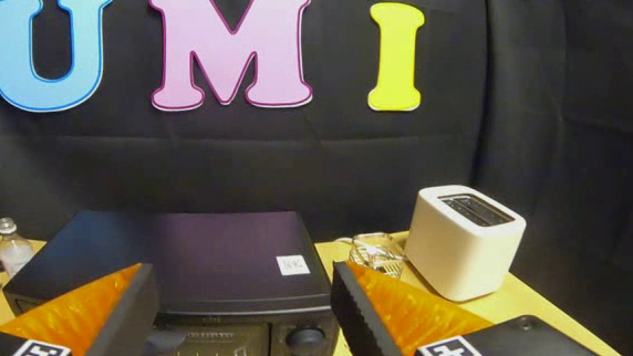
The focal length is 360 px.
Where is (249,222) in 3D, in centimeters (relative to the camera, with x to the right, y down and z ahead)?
(-8.3, 6.7, 45.7)

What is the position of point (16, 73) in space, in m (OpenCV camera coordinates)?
(-0.652, -0.241, 0.560)

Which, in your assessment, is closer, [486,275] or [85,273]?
[85,273]

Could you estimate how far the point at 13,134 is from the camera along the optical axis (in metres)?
0.602

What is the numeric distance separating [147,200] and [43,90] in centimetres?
37.8

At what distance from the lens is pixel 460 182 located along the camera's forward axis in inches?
41.67

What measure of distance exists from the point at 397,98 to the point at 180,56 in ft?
1.772

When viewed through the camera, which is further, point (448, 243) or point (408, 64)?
point (408, 64)

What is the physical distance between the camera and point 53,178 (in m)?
0.670

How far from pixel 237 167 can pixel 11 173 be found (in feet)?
1.787

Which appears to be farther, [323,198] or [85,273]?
[323,198]

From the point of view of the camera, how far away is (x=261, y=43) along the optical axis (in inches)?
28.92

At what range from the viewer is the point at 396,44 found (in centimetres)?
84.5

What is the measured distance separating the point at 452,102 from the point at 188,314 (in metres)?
0.910

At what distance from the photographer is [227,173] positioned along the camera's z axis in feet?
2.632

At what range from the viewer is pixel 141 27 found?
2.084ft

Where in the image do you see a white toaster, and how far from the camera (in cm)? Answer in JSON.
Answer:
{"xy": [464, 241], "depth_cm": 50.9}

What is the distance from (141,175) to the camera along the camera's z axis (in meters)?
0.740

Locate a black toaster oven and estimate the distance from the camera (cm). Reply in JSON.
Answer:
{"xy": [210, 294], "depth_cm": 31.4}
